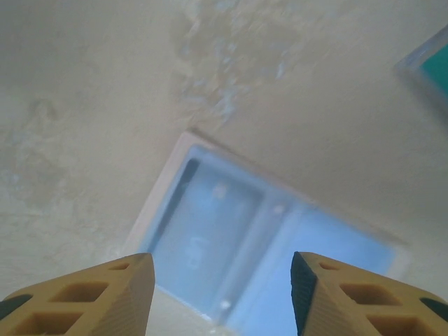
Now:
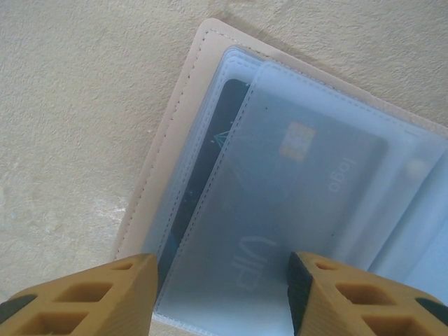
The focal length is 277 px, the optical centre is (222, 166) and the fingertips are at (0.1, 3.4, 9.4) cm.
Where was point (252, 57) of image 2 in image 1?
[202, 150]
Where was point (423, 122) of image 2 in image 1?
[284, 186]
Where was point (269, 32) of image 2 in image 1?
[214, 138]
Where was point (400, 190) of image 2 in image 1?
[273, 220]
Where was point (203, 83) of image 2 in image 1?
[179, 160]
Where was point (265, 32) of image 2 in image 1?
[212, 138]
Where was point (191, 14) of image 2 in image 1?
[179, 126]
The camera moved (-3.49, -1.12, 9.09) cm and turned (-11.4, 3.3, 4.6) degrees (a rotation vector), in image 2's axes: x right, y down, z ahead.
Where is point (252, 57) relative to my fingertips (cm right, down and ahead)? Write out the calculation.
Match in image 1: (202, 150)
Lens distortion: small
Corrected for the turn = (202, 150) rotated by (11.4, -3.3, -4.6) degrees = (181, 95)
Parallax in x = 181 - 252 = -71 px
Pixels from centre = 181 - 222 = -41 px
Depth = (focal length · move right - pixels from centre · move ahead) / parallax = (277 · (-3.49) - (-41) · 9.09) / (-71) = (-966.73 - (-372.69)) / (-71) = -594.04 / (-71) = 8.4 cm
Right of the camera = (x - centre x) · depth / focal length = (252 - 222) · 8.4 / 277 = 0.9 cm
Down from the camera = (y - centre y) · depth / focal length = (57 - 166) · 8.4 / 277 = -3.3 cm
From the fingertips = (right, down, depth) - fingertips = (0.9, -3.3, 8.4) - (0.1, 3.4, 9.4) = (0.8, -6.7, -1.0) cm
Between the fingers? no
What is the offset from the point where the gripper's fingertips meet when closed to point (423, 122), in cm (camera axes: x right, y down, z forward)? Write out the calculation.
Match in image 1: (284, 186)
Lens distortion: small
Corrected for the turn = (284, 186) rotated by (11.4, -3.3, -4.6) degrees = (267, 126)
Parallax in x = 267 - 423 = -156 px
Pixels from centre = 267 - 222 = 45 px
Depth = (focal length · move right - pixels from centre · move ahead) / parallax = (277 · (-3.49) - 45 · 9.09) / (-156) = (-966.73 - 409.05) / (-156) = -1375.78 / (-156) = 8.8 cm
Right of the camera = (x - centre x) · depth / focal length = (423 - 222) · 8.8 / 277 = 6.4 cm
Down from the camera = (y - centre y) · depth / focal length = (122 - 166) · 8.8 / 277 = -1.4 cm
From the fingertips = (right, down, depth) - fingertips = (6.4, -1.4, 8.8) - (0.1, 3.4, 9.4) = (6.3, -4.8, -0.6) cm
Between the fingers? no
